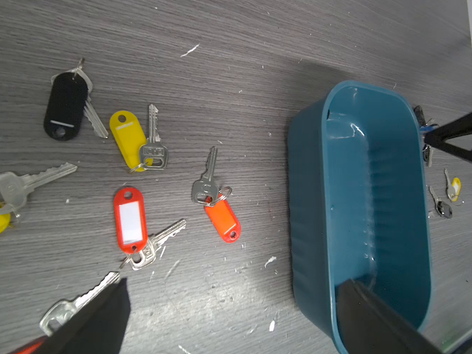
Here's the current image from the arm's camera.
> Tell me which way the black fob key seen at <70, 90> should move sideways to be centred in the frame.
[A] left
[B] right
B
> In this photo, which way must the silver key seen at <60, 313> travel vertically to reach the black fob key seen at <70, 90>: up or down?
[A] up
[B] down
A
> Determine whether the silver key seen at <60, 313> must move left or right to become horizontally centred in the image.
[A] left
[B] right
B
